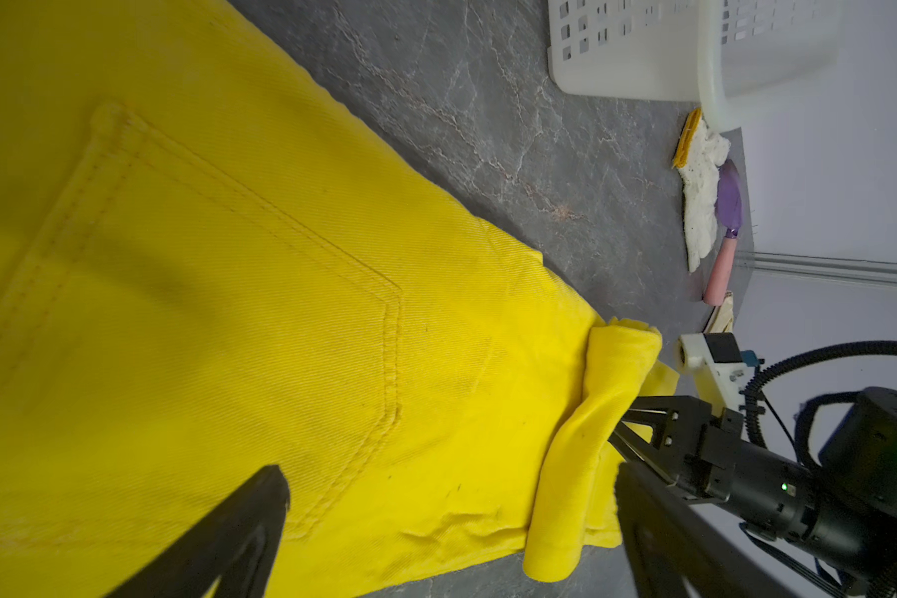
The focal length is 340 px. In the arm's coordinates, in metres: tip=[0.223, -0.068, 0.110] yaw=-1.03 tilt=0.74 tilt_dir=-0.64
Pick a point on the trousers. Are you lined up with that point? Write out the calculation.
Trousers: at (219, 309)
Where the gripper would land if lowered vertically: (332, 384)
Gap right in the picture ~ -0.038 m
Gap up in the picture ~ 0.039 m
Picture right, in the arm's axes = (cos(yaw), sin(yaw)) = (cos(-1.03), sin(-1.03)) = (0.515, -0.857)
Picture up, in the arm's axes = (-sin(yaw), cos(yaw)) = (0.857, 0.515)
Move = gap right * picture right + gap up * picture up = -0.038 * (0.515, -0.857) + 0.039 * (0.857, 0.515) = (0.014, 0.053) m
New position = tip + move = (0.223, -0.068) + (0.014, 0.053) = (0.237, -0.015) m
Distance to move = sqrt(0.014**2 + 0.053**2) = 0.055 m
Lined up (within 0.02 m)? 0.055 >= 0.02, so no
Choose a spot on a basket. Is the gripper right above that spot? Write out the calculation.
Basket: at (633, 77)
Where the gripper would land if lowered vertically: (332, 384)
Gap right in the picture ~ 0.155 m
Gap up in the picture ~ 0.138 m
Picture right, in the arm's axes = (cos(yaw), sin(yaw)) = (cos(-1.03), sin(-1.03)) = (0.515, -0.857)
Picture up, in the arm's axes = (-sin(yaw), cos(yaw)) = (0.857, 0.515)
Move = gap right * picture right + gap up * picture up = 0.155 * (0.515, -0.857) + 0.138 * (0.857, 0.515) = (0.198, -0.062) m
New position = tip + move = (0.223, -0.068) + (0.198, -0.062) = (0.421, -0.130) m
Distance to move = sqrt(0.198**2 + (-0.062)**2) = 0.207 m
Lined up (within 0.02 m)? 0.207 >= 0.02, so no
